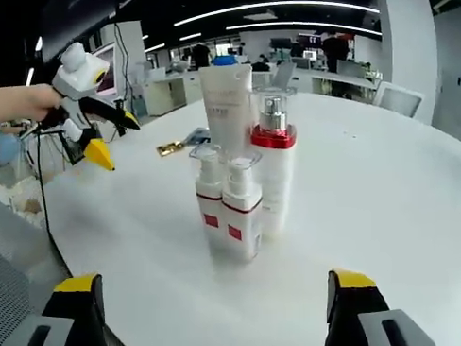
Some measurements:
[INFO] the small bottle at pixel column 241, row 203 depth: 0.15m
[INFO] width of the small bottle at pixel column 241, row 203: 0.03m
